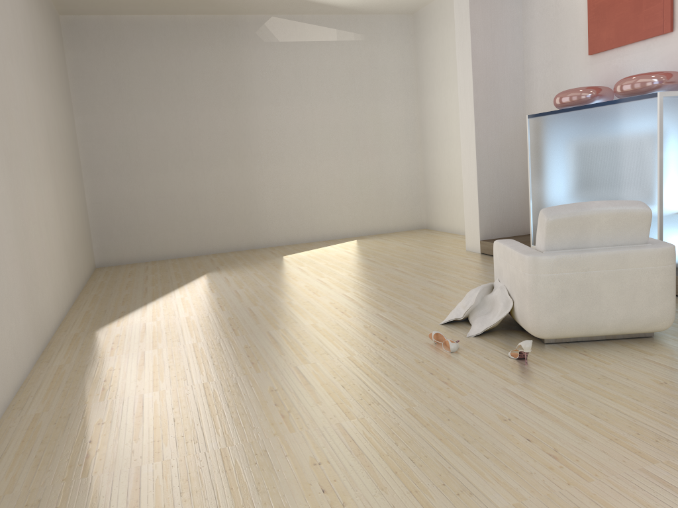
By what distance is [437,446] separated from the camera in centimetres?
247

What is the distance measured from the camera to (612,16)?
563cm

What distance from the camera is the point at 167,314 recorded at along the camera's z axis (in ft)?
17.4

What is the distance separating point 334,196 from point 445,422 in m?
7.23

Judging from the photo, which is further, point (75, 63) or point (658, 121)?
point (75, 63)

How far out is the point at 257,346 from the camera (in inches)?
162

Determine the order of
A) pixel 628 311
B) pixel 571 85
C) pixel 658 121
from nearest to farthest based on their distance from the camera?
pixel 628 311 < pixel 658 121 < pixel 571 85

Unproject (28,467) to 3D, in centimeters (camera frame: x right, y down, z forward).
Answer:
(-137, 94, 258)

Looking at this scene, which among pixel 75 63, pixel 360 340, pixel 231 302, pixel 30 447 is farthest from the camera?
pixel 75 63

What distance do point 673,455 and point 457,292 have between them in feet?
9.92

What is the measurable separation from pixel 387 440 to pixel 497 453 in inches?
18.6

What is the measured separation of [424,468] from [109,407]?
5.97 ft

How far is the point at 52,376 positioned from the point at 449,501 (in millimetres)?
2858

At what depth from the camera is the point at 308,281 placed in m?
6.32

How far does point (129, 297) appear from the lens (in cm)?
622

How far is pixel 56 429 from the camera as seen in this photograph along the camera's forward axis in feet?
9.73

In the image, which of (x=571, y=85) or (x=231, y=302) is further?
(x=571, y=85)

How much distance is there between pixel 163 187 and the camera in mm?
8857

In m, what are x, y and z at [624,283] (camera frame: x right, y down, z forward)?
(1.68, 0.17, 3.47)

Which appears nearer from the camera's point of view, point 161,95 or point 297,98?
point 161,95

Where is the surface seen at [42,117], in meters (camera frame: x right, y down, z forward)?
(-2.89, -1.33, 5.73)

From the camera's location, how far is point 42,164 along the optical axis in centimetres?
540

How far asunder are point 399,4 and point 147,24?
12.5 feet
